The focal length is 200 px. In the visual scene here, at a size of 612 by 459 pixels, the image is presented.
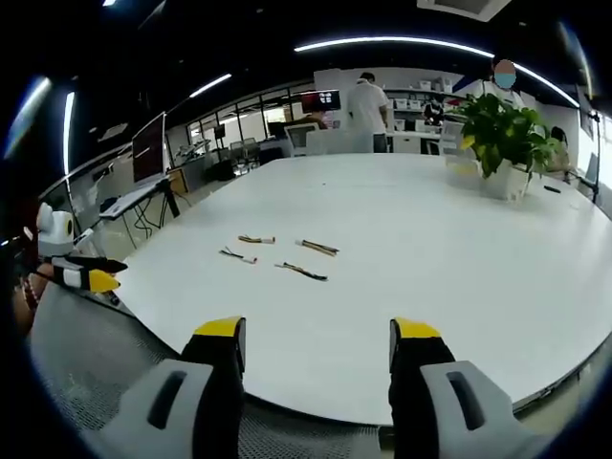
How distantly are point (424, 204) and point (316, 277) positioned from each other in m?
0.34

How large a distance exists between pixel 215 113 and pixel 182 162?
2035 millimetres

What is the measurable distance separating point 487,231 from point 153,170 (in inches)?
40.20

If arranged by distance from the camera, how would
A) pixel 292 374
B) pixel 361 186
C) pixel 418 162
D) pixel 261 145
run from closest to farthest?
1. pixel 292 374
2. pixel 361 186
3. pixel 418 162
4. pixel 261 145

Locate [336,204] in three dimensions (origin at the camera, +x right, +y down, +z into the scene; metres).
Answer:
(0.057, -0.072, 0.498)

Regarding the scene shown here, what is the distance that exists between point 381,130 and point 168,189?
2551 millimetres

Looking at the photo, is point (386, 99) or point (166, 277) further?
point (386, 99)

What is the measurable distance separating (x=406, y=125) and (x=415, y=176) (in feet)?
17.89

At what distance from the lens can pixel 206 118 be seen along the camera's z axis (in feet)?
16.69

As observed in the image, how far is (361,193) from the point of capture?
0.54m

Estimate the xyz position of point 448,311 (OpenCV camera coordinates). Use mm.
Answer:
(162, 94, 191)

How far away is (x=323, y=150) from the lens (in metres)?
1.25

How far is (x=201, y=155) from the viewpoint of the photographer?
174.73 inches

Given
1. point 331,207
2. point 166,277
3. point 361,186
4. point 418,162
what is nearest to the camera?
point 166,277

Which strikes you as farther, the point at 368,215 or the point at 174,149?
the point at 174,149

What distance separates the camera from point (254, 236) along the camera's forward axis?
41.3 cm

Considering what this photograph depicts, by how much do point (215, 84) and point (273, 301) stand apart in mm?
6117

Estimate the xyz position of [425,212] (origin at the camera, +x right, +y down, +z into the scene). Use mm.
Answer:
(250, -45, 403)

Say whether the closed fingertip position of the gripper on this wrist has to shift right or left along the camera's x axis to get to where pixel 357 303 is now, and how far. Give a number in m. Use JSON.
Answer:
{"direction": "right", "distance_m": 0.042}

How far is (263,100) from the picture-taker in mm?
4870

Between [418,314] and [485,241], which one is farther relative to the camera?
[485,241]

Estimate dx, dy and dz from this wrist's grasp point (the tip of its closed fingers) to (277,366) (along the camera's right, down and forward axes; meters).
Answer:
(-0.048, 0.082, 0.045)

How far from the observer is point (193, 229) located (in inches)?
19.94

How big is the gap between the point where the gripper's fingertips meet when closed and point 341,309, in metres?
0.11

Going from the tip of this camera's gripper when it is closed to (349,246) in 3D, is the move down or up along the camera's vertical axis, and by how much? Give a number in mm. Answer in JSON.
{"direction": "up", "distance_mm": 33}

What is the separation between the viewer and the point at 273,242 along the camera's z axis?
1.256 ft

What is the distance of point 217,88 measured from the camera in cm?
429.9
